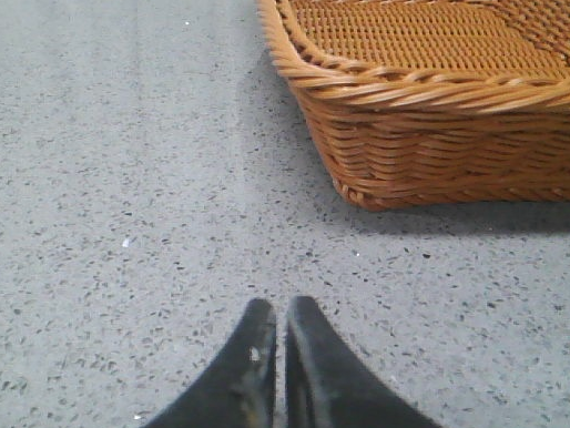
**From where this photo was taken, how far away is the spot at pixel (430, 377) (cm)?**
Maybe 16.3 centimetres.

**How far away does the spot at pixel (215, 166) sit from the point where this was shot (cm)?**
It's about 25.2 centimetres away.

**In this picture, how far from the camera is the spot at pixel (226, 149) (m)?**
Roughly 0.266 metres from the viewpoint.

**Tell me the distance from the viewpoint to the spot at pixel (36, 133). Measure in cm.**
Its depth is about 26.8 centimetres.

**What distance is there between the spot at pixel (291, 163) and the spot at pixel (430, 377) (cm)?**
My estimate is 12.6 centimetres.

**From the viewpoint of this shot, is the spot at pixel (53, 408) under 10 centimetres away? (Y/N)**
N

